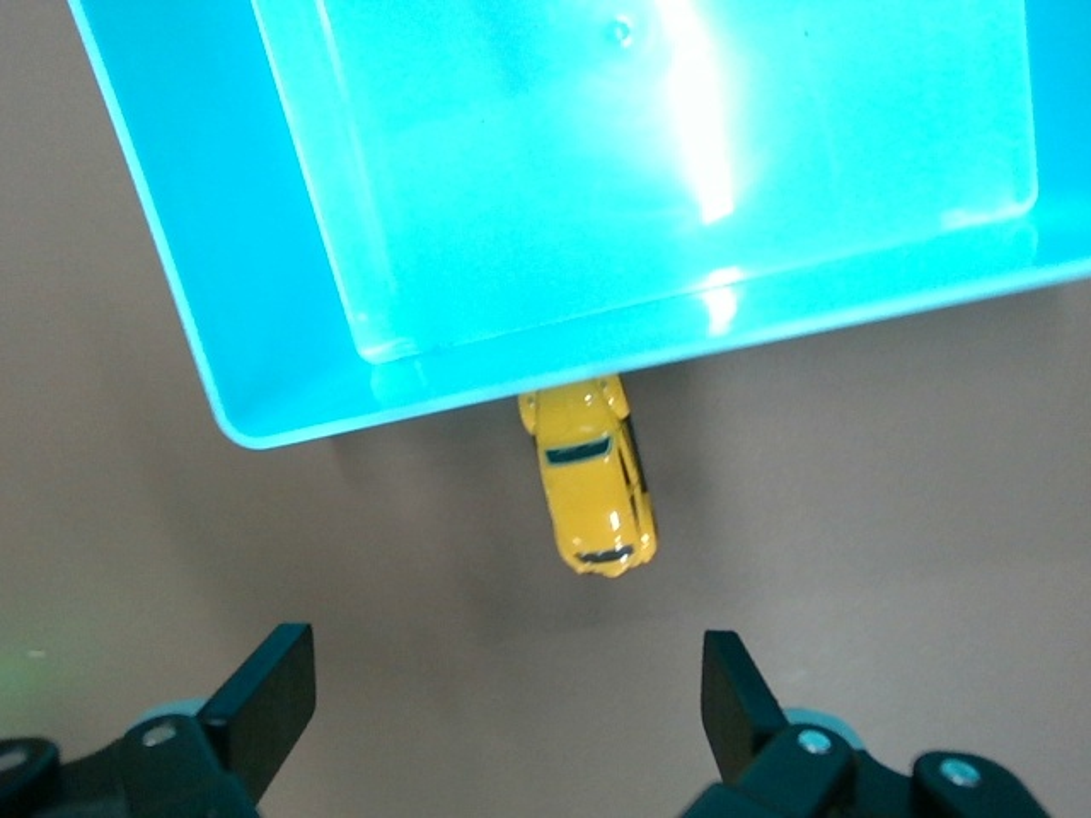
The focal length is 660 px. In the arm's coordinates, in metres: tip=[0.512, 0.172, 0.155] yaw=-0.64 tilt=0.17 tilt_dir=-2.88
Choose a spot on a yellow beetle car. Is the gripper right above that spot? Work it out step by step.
Yellow beetle car: at (588, 479)
Where the gripper would land: (558, 493)
Offset right in the picture ≈ 0.014 m
Offset up in the picture ≈ 0.007 m
Picture right, in the arm's axes = (cos(yaw), sin(yaw)) = (cos(-0.64), sin(-0.64)) = (0.802, -0.597)
Picture up, in the arm's axes = (-sin(yaw), cos(yaw)) = (0.597, 0.802)
Move = offset right * picture right + offset up * picture up = 0.014 * (0.802, -0.597) + 0.007 * (0.597, 0.802) = (0.015, -0.003) m
New position = tip + move = (0.512, 0.172) + (0.015, -0.003) = (0.527, 0.169) m
Distance to move = sqrt(0.015^2 + (-0.003)^2) = 0.015 m
Lined up (within 0.02 m)? 0.015 < 0.02, so yes
